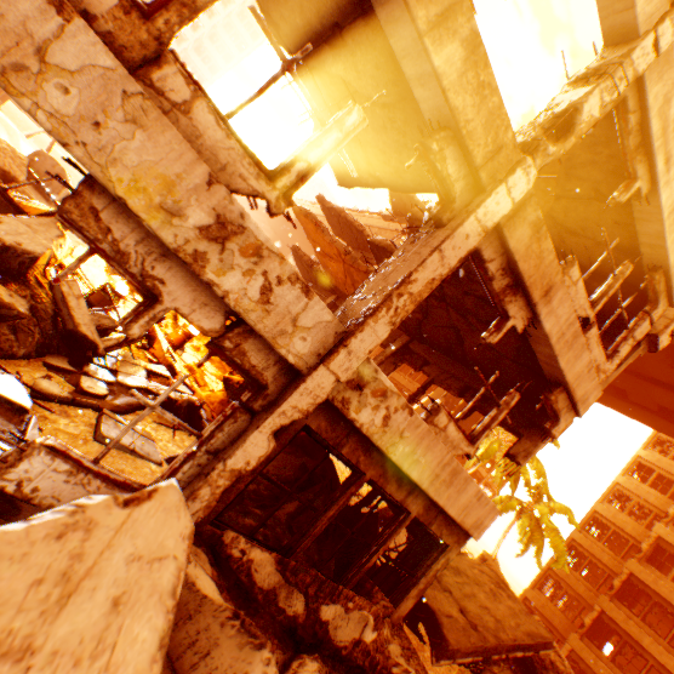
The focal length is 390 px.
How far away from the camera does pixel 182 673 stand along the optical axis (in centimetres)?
307

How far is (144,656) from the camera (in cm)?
248

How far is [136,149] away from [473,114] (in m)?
3.34

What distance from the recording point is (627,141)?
5.53m

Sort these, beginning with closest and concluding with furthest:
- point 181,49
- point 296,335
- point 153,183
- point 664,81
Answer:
point 153,183, point 296,335, point 664,81, point 181,49

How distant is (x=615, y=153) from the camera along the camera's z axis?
6.31 metres

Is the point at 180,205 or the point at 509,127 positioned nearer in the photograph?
the point at 180,205

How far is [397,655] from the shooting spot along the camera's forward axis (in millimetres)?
5417

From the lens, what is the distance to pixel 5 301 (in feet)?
19.2

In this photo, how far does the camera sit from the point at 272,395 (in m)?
4.23

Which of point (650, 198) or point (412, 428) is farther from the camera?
point (650, 198)

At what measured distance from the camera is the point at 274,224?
61.6 m

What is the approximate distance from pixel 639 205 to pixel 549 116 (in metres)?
3.09

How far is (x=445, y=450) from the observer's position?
5.79m

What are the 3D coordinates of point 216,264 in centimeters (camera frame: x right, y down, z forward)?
(-105, -64, 339)

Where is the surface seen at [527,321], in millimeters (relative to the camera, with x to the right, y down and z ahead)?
(2881, -241, 5801)

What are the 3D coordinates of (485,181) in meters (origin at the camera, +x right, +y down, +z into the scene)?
(1.73, -1.82, 4.41)

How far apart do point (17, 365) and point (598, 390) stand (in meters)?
9.86

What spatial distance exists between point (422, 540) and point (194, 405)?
204 inches

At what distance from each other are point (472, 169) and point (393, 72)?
144cm

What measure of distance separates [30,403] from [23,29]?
358 cm

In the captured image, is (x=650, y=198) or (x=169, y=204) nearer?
(x=169, y=204)

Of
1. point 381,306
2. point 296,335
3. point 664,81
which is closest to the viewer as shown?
point 296,335
